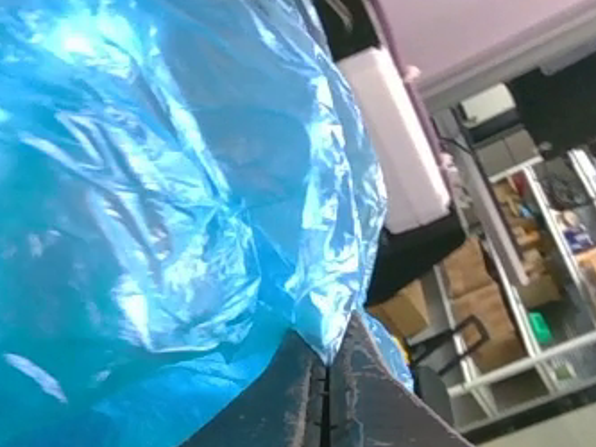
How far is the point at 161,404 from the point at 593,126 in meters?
1.00

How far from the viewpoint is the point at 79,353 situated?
4.27 inches

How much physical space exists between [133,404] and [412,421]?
4.5 cm

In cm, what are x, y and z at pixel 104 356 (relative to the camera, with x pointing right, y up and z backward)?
(-2.7, -1.9, -10.9)

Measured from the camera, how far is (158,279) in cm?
11.5

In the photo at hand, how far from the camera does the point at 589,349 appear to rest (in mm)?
4279

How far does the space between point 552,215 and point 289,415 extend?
4.53 metres

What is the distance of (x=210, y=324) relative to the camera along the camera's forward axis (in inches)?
4.61

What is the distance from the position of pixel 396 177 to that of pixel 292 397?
461 mm

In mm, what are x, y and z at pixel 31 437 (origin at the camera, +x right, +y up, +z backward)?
(-37, -30, -108)

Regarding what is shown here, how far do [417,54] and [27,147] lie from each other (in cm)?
80.7

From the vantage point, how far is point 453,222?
0.57m

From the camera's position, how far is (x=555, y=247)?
438.4cm

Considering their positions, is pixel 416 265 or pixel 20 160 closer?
pixel 20 160

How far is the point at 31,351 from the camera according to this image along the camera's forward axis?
0.11 m

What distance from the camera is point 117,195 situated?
116 mm

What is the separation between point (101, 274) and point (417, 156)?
0.44 m

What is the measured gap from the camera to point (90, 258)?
4.37 inches

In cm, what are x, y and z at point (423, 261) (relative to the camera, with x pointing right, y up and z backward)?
(9.9, -3.0, -60.2)
